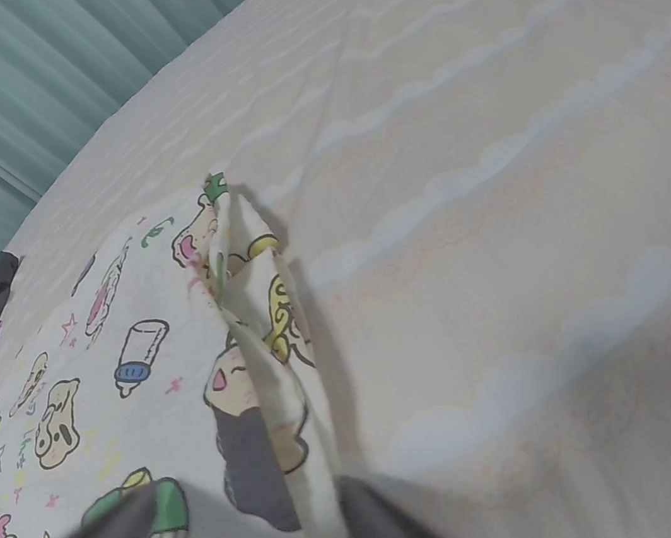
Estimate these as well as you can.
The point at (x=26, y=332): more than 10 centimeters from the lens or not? Yes.
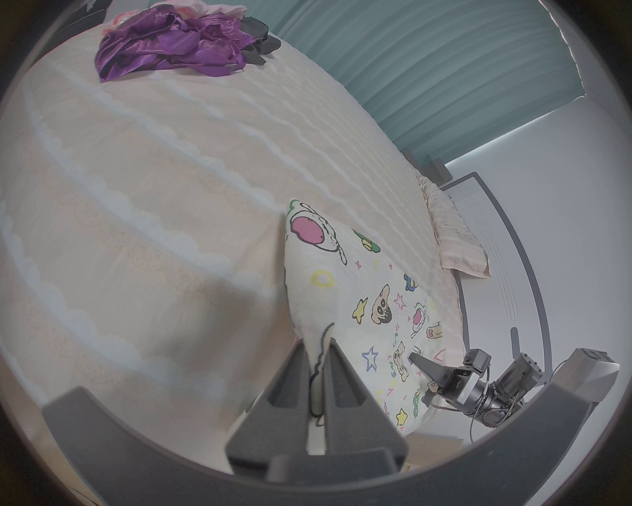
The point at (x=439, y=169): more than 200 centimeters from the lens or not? No.
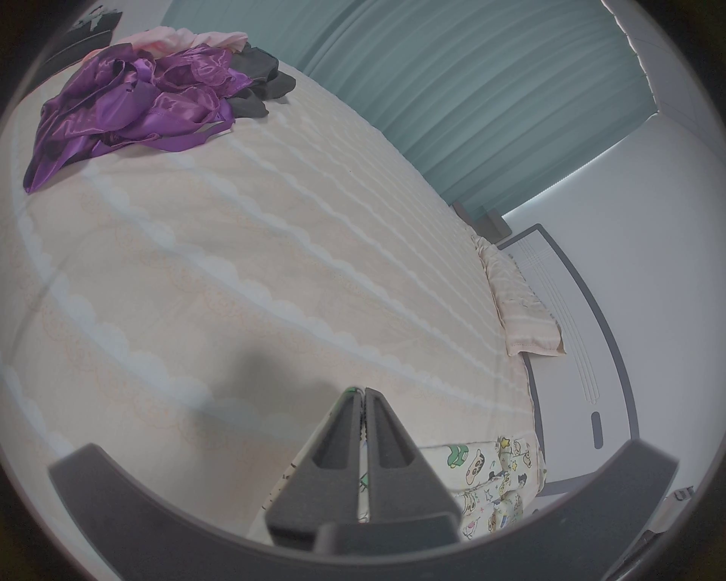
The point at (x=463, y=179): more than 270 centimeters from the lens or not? No.
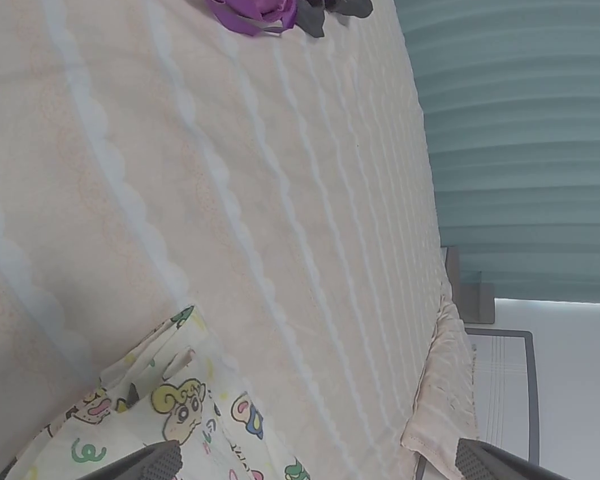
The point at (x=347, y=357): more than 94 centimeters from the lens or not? No.
